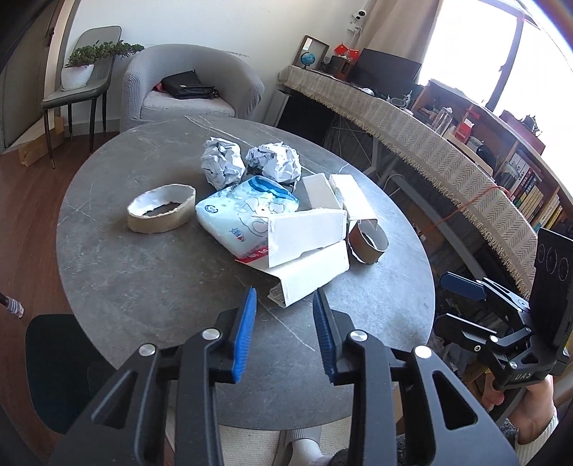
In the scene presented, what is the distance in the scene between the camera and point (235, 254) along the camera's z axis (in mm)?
153

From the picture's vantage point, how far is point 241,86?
3.013 feet

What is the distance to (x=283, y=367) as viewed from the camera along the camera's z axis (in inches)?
4.65

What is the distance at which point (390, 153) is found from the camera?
109.1cm

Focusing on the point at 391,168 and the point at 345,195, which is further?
the point at 391,168

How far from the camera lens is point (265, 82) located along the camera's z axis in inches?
54.91

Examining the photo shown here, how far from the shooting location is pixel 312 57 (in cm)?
124.5

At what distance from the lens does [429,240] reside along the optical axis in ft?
3.23

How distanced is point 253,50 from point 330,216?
1.67 m

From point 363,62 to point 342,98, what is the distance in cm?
72.8

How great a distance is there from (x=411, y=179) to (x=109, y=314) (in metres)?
1.25

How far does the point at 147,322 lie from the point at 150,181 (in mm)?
143

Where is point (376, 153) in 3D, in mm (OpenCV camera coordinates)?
(523, -474, 1110)

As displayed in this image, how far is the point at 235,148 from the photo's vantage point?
0.616 feet

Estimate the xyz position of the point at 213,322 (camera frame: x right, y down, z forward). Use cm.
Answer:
(-4.3, 5.2, 12.3)

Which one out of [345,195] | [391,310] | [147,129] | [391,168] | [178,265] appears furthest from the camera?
[391,168]

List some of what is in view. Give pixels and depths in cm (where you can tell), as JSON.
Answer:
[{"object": "grey armchair", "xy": [190, 90], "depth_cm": 89.7}, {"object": "potted plant", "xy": [82, 68]}, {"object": "smaller ring", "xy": [369, 242]}, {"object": "round grey stone table", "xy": [143, 287], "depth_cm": 11.8}, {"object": "blue-and-white tissue pack", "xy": [244, 212], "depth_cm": 16.5}, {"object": "lowest white box", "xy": [312, 272], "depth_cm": 14.6}]

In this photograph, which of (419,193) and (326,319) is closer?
(326,319)
